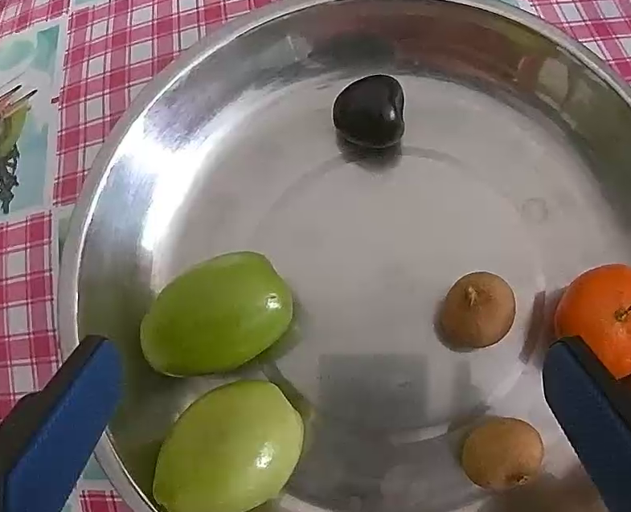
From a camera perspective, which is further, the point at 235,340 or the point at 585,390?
the point at 235,340

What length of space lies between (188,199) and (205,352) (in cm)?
6.8

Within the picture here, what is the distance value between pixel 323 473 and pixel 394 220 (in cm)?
9.7

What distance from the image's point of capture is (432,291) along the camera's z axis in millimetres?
175

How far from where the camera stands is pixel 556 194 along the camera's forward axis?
177 mm

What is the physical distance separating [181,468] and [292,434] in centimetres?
3.5

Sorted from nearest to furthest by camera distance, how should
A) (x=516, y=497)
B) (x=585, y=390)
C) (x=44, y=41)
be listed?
(x=585, y=390) → (x=516, y=497) → (x=44, y=41)

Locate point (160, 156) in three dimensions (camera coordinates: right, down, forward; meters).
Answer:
(-0.060, -0.037, 0.181)

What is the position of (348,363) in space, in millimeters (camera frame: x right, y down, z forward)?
(11, 38, 172)

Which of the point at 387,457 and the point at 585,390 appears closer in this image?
the point at 585,390

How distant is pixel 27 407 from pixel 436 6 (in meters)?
0.19

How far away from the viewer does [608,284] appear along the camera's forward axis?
0.14 metres

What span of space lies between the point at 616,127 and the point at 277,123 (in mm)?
137

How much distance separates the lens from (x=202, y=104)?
18.5cm

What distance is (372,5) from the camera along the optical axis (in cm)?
17.7

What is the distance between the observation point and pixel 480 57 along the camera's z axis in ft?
0.60

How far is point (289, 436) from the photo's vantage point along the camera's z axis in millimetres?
143

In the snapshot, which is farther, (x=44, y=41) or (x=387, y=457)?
(x=44, y=41)

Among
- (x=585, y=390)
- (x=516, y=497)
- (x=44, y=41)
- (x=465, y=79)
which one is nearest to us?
(x=585, y=390)

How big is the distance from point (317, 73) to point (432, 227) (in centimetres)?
8.0

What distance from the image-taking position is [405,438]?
16.3 centimetres

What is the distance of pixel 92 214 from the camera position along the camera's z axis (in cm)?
16.3

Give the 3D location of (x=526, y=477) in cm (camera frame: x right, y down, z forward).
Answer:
(6.5, 7.2, 13.5)
